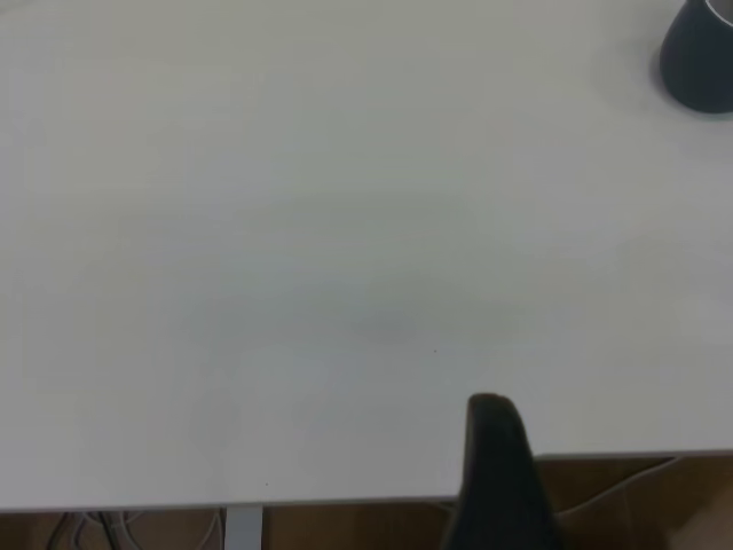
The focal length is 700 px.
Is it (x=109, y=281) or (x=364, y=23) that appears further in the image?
(x=364, y=23)

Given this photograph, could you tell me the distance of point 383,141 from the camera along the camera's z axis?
0.568m

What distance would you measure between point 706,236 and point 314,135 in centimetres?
31.1

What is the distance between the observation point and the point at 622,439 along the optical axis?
0.464 metres

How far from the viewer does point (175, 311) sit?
50.7cm

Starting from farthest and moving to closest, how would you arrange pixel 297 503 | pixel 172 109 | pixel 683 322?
1. pixel 172 109
2. pixel 683 322
3. pixel 297 503

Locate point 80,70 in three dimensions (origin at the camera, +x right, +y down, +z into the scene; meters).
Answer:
(-0.250, -0.182, 0.604)

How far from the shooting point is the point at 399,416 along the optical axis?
47.2 centimetres

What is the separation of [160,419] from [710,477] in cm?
110.7

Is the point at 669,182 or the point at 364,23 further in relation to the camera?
the point at 364,23

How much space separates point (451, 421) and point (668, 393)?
147 millimetres

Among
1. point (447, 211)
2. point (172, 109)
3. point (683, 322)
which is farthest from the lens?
point (172, 109)

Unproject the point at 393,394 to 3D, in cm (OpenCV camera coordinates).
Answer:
(1.3, 7.6, 47.8)

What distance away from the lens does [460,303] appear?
19.93 inches

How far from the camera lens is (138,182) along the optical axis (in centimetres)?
55.4

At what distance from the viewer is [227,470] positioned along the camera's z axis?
45.9 cm

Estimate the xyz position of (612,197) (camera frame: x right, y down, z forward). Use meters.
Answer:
(0.183, -0.066, 0.542)

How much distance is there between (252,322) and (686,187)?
0.346 metres

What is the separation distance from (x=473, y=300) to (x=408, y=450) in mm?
118

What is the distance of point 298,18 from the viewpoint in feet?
2.051

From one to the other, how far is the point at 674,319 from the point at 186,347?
34.4cm

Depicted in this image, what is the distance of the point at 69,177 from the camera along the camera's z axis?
0.557 m

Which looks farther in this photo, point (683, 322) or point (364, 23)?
point (364, 23)
